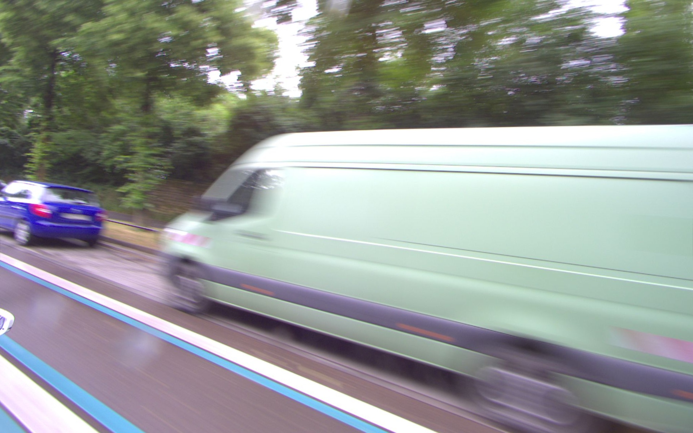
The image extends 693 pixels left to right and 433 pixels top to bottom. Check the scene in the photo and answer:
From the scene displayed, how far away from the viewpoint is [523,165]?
3.17 m

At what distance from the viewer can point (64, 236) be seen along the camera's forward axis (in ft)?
28.1

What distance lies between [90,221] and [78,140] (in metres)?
19.9

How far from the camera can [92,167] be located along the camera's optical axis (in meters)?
23.7

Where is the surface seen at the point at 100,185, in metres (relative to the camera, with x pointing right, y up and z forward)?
(-16.28, 2.56, 23.45)

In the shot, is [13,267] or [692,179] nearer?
[692,179]

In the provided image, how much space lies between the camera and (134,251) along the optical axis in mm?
9354

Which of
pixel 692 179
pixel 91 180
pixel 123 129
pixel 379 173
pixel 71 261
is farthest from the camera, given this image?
pixel 91 180

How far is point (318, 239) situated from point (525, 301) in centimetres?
212

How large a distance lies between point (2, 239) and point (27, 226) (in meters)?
1.41

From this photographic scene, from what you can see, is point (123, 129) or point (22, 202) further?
point (123, 129)

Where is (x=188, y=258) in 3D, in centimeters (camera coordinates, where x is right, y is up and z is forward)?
(-238, -46, 530)

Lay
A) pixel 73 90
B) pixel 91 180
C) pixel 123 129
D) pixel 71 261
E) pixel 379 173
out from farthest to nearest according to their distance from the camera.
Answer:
pixel 91 180, pixel 123 129, pixel 73 90, pixel 71 261, pixel 379 173

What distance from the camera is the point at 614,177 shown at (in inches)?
112

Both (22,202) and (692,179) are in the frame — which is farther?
(22,202)

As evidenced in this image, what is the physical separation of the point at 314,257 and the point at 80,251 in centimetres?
788

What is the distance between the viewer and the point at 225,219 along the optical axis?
4.91 metres

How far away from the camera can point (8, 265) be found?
6.26m

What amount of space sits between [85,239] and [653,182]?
431 inches

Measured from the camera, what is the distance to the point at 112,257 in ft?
27.7

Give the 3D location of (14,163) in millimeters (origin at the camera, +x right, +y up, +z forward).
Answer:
(-30176, 5411, 32239)

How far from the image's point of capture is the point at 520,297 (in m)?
2.99

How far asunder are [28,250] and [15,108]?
20272 mm
